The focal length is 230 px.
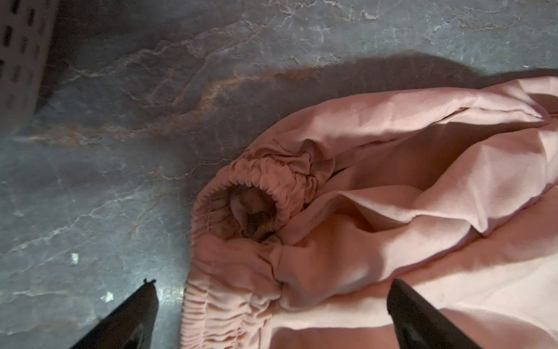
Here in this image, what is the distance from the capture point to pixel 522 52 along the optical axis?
212mm

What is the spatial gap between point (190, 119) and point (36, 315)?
0.440 feet

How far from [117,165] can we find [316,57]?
14.0 centimetres

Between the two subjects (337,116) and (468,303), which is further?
(468,303)

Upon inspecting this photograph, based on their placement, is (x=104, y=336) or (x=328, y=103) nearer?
(x=104, y=336)

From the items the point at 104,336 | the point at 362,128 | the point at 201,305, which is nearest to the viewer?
the point at 104,336

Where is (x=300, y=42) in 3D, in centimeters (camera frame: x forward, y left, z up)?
(15.2, -1.4, 8.2)

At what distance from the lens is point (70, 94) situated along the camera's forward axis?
0.392ft

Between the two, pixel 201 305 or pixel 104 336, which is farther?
pixel 201 305

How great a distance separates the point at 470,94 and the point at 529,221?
0.079 m

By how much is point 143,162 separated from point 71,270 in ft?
0.229

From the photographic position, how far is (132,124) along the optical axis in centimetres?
13.1

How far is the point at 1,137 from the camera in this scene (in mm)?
114

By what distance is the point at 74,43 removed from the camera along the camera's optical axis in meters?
0.116

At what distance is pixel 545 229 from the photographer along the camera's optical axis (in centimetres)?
14.1

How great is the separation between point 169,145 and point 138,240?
0.187 feet

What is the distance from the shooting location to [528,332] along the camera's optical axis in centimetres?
16.4

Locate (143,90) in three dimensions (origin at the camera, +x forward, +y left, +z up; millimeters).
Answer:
(129, 78, 45)

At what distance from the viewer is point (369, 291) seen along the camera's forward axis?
0.382ft

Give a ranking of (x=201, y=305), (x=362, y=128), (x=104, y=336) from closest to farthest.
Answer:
(x=104, y=336)
(x=201, y=305)
(x=362, y=128)

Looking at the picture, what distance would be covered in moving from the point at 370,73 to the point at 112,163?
179mm

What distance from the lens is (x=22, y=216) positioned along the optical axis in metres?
0.123

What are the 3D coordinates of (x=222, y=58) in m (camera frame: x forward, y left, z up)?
(0.139, 0.035, 0.067)
